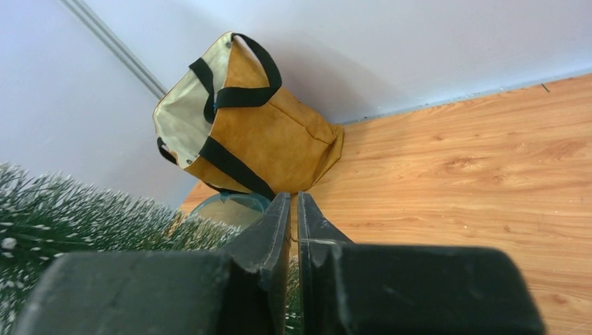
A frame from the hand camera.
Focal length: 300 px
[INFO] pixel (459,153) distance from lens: 17.8 inches
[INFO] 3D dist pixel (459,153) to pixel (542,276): 8.0 inches
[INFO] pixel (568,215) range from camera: 12.4 inches
